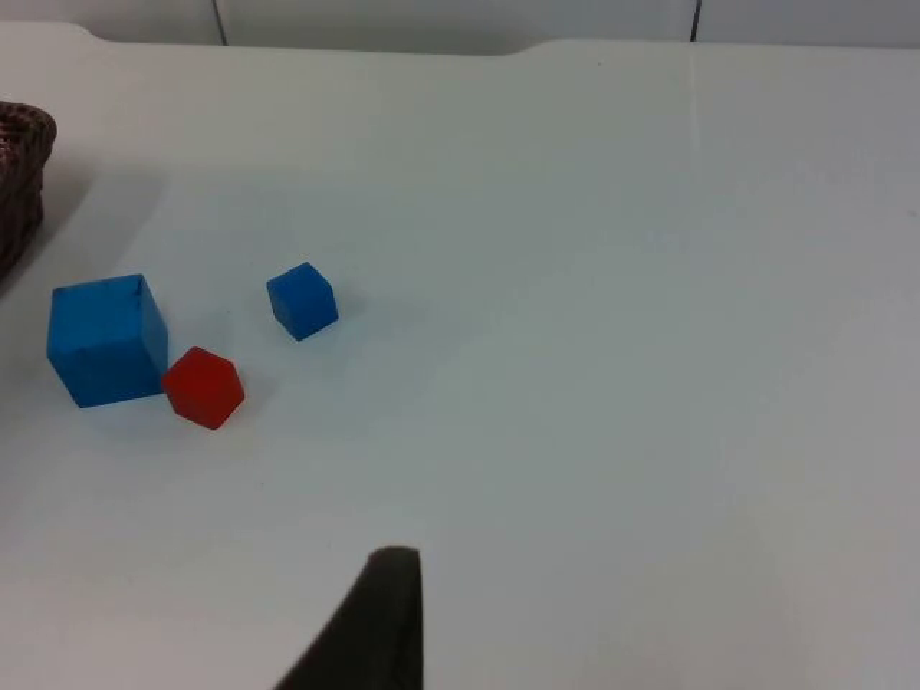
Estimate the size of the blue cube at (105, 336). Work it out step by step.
True span: about 6.6 cm
Opposite edges: (95, 282), (118, 399)
Span in the image = sqrt((118 - 95)^2 + (399 - 282)^2) = 119 px
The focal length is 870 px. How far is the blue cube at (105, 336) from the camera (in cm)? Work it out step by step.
Distance from the camera = focal length * true span / span in the image = 870 * 6.6 / 119 = 48.3 cm
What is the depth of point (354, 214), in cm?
59.8
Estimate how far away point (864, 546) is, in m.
0.422
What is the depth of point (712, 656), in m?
0.390
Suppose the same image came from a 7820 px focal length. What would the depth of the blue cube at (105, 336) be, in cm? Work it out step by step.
Distance from the camera = focal length * true span / span in the image = 7820 * 6.6 / 119 = 433.7 cm
